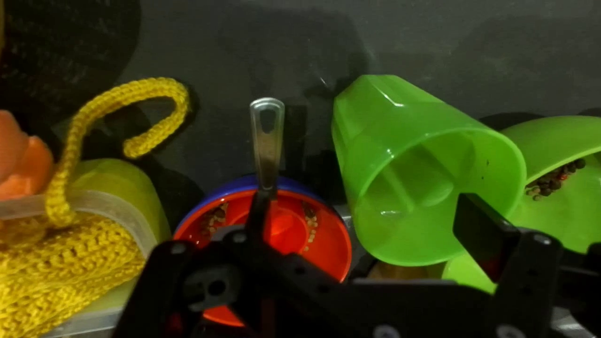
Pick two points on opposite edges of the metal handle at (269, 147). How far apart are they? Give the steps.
Physical size ≈ 1.7 cm
Endpoints: (253, 147), (281, 147)
Size in pixels = 281 − 253 = 28 px
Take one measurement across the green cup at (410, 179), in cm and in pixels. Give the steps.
Physical size ≈ 8.5 cm
Endpoints: (370, 252), (451, 106)
Size in pixels = √((451 − 370)² + (252 − 106)²) = 167 px
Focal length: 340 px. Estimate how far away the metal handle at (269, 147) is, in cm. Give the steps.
Distance from the camera = focal length × physical size ÷ size in pixels = 340 × 1.7 ÷ 28 = 20.6 cm
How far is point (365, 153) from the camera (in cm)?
16.6
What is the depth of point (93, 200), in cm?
19.7
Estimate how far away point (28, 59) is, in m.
0.214
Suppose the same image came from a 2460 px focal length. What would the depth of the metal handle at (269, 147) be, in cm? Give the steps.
Distance from the camera = focal length × physical size ÷ size in pixels = 2460 × 1.7 ÷ 28 = 149.4 cm
